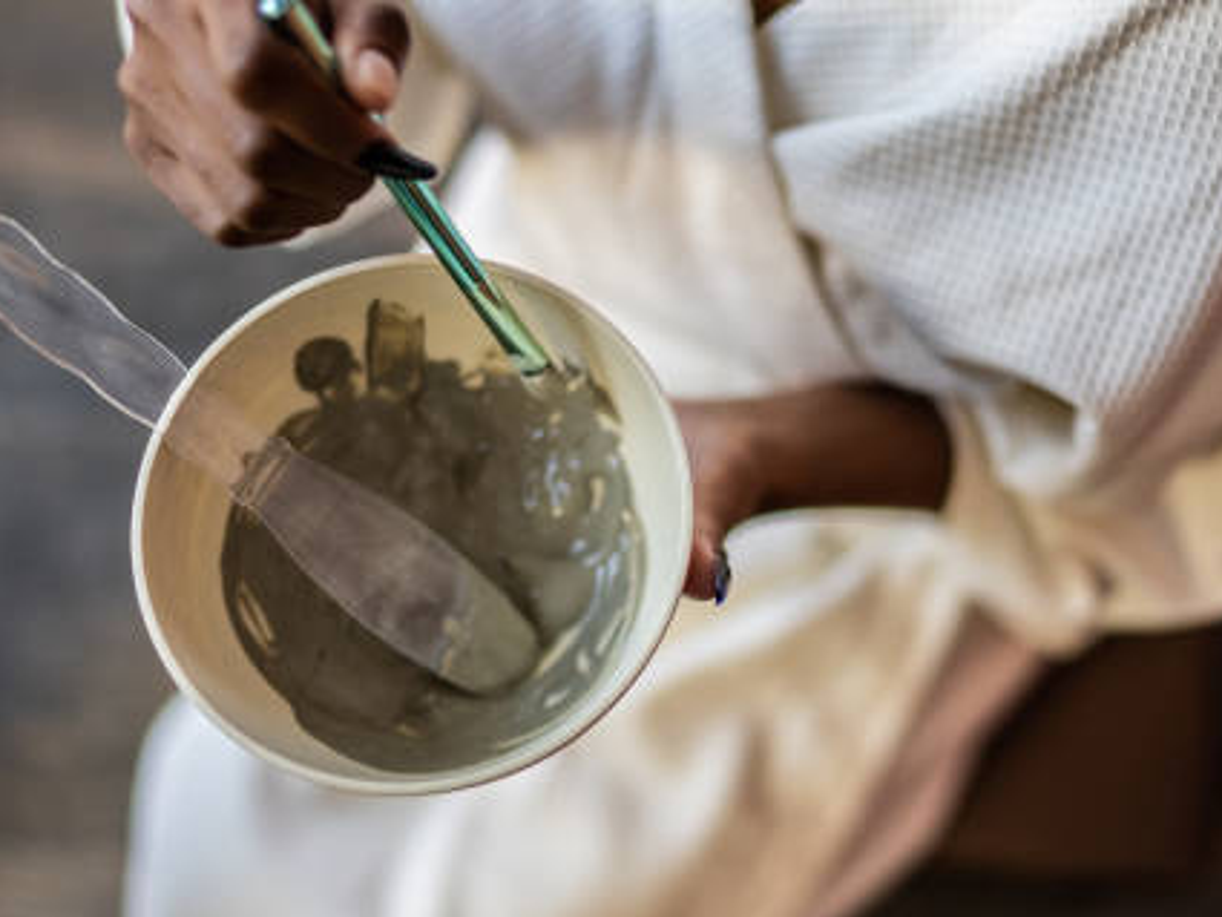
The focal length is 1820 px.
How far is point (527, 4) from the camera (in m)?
0.494
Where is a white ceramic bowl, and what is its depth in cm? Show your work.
Pixel: (274, 398)
Edge pixels: (136, 593), (665, 398)
Apparent span = sqrt((665 - 136)**2 + (593 - 398)**2) = 564 px
True span ~ 12.8 cm
Distance = focal length * true span / apparent span = 1820 * 12.8 / 564 = 41.3 cm
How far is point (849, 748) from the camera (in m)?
0.630
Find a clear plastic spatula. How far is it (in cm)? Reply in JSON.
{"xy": [268, 472], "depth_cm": 42.7}
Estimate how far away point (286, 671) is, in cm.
42.9
